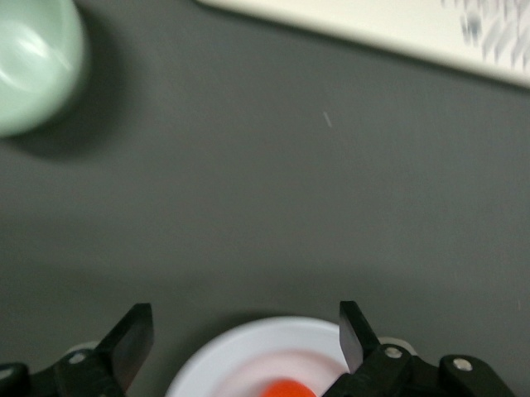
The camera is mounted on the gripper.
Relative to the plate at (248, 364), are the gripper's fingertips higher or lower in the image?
Higher.

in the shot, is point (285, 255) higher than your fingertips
Yes.

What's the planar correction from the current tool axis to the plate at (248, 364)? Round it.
Left by 1 cm, down by 10 cm.

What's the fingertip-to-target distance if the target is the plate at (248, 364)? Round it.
About 16 cm.

